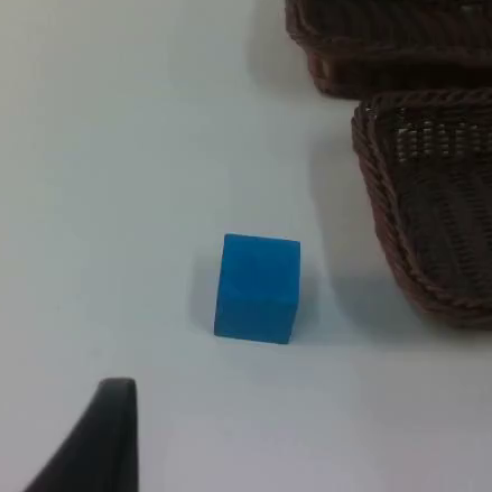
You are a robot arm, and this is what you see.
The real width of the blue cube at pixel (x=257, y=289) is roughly 4.9 cm.
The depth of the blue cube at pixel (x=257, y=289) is 41.9 cm.
